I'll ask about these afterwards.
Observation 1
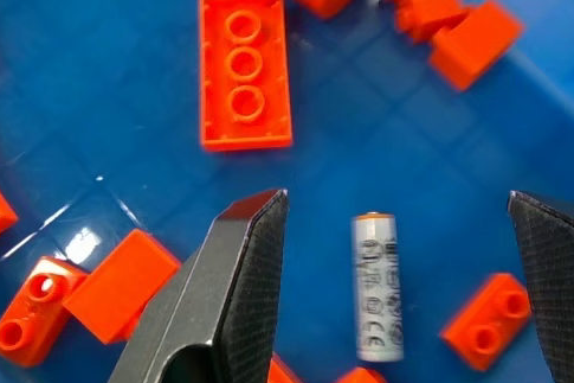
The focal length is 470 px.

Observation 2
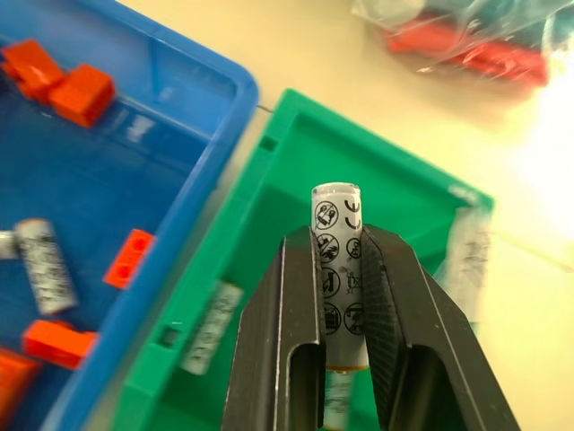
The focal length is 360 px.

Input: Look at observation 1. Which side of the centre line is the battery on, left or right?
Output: right
